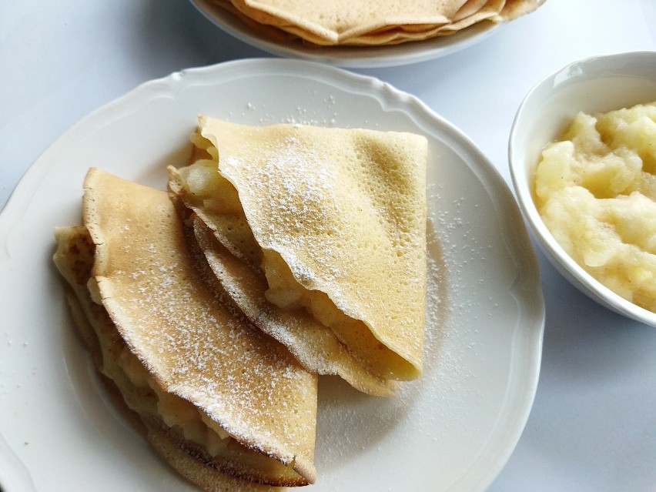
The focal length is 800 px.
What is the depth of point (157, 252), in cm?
36.8
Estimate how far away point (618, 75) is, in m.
0.42
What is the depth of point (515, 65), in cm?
48.4
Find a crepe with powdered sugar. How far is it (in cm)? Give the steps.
Pixel: (324, 227)
Edge pixels: (202, 116), (423, 322)
Size in pixels = √((423 − 202)² + (322 − 116)²) = 302 px
Actual size ≈ 14.0 cm
Depth = focal length × actual size / size in pixels = 800 × 14.0 / 302 = 37.1 cm
